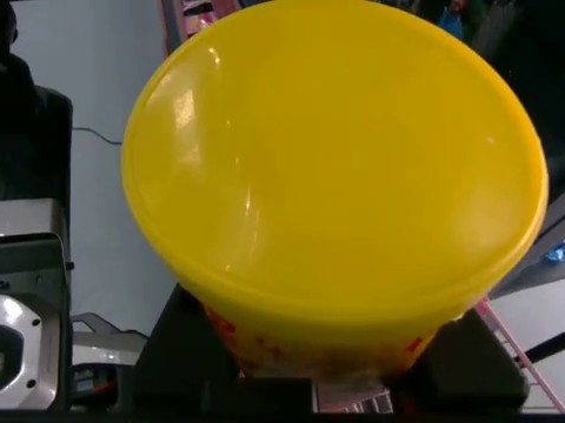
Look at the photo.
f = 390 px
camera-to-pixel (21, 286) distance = 0.43 metres
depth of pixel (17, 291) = 0.42 metres
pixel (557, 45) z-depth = 0.40 metres
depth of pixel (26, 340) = 0.39 metres
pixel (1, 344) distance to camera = 0.39 metres
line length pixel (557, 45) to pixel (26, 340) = 0.63 metres
